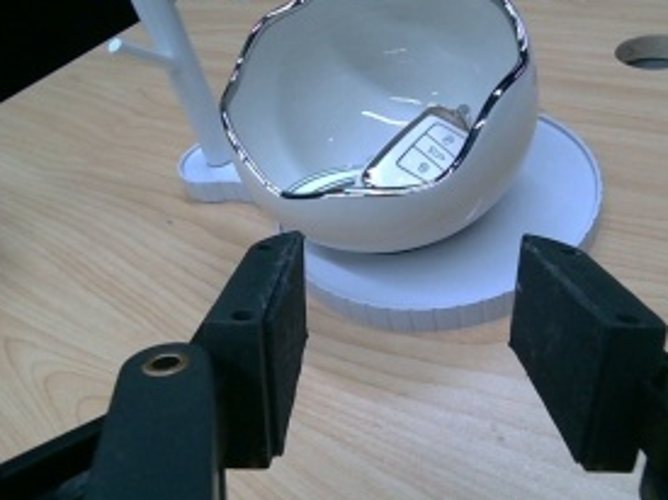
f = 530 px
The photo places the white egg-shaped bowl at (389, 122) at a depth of twenty-seven centimetres.
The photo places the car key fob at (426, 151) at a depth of twenty-four centimetres.
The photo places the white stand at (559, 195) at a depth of twenty-five centimetres.
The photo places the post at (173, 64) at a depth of twenty-nine centimetres.
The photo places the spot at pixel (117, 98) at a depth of forty-nine centimetres.
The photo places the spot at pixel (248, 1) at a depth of sixty centimetres.
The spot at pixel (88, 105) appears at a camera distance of fifty centimetres.
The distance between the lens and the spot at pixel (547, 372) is nine centimetres.
